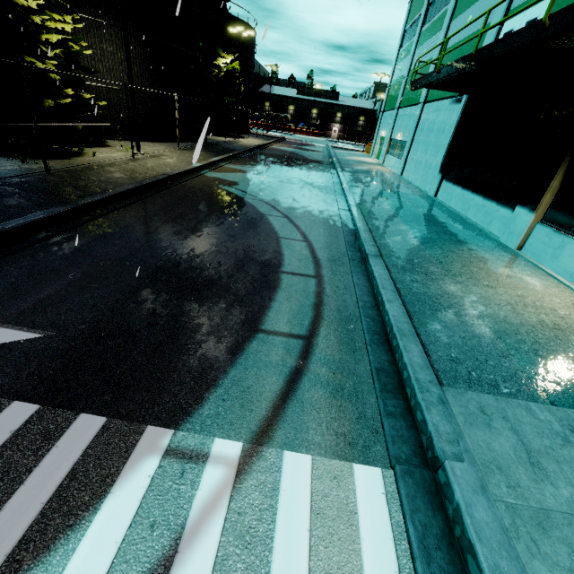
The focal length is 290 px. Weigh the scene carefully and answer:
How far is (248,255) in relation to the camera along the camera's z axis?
6750mm

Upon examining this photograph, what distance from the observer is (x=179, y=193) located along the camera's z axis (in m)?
10.5

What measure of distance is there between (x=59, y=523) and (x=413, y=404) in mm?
3515

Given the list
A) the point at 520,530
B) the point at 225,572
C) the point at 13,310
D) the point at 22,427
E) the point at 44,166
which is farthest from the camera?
the point at 44,166

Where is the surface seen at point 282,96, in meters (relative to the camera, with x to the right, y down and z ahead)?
(-1.23, -47.60, 71.69)

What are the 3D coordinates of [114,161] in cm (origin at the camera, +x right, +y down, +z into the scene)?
(-793, -575, 1319)

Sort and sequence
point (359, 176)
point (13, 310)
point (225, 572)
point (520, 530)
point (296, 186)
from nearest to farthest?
point (225, 572), point (520, 530), point (13, 310), point (296, 186), point (359, 176)

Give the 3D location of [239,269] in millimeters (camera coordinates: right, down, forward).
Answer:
(-997, -370, 6074)

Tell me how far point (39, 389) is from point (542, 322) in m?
8.19

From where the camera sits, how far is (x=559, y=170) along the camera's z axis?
829 centimetres

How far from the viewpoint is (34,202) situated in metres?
8.23

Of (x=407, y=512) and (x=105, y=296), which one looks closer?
(x=407, y=512)

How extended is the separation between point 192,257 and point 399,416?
4.93 meters

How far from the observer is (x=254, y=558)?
2.15 metres

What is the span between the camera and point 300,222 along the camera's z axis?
943 cm

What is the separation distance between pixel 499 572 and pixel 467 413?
1457mm

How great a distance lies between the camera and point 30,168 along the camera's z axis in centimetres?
1024

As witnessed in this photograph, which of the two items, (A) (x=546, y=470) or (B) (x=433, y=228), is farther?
(B) (x=433, y=228)

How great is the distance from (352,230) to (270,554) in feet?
27.2

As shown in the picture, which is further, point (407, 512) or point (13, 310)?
point (13, 310)

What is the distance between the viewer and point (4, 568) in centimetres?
194

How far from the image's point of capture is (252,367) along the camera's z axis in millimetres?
3777

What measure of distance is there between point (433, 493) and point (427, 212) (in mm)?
12654
